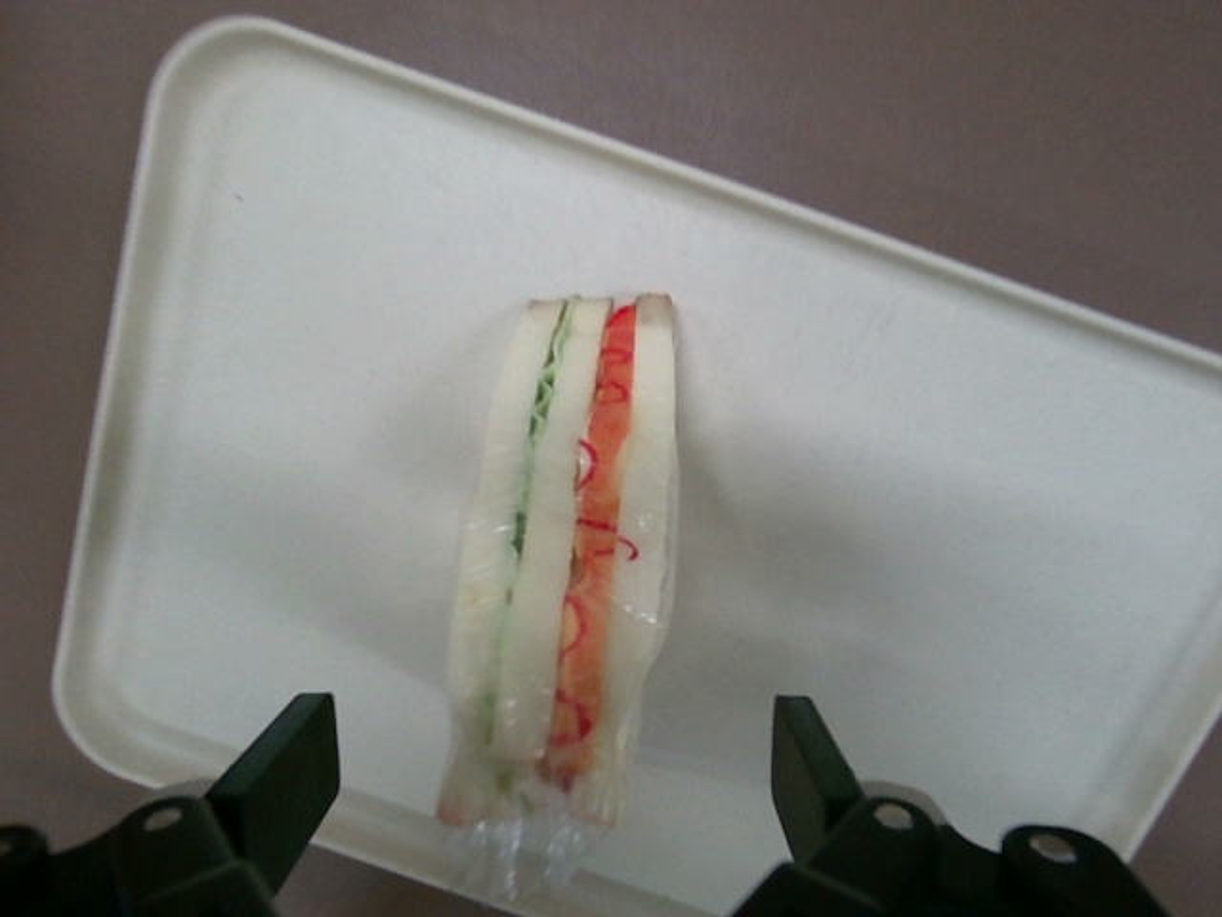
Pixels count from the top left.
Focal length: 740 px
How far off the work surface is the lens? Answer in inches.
Around 9.4 inches.
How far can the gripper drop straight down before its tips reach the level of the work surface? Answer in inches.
Around 3.7 inches.
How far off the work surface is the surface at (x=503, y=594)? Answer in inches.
Around 3.2 inches.
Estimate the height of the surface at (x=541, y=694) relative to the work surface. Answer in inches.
Around 3.7 inches.
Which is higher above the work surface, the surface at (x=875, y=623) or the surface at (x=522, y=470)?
The surface at (x=522, y=470).
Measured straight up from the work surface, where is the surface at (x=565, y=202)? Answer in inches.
Around 0.0 inches.
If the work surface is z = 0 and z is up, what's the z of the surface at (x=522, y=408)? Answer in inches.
Around 1.6 inches.
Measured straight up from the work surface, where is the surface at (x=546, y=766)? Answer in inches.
Around 3.9 inches.
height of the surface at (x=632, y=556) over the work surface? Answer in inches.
Around 2.7 inches.
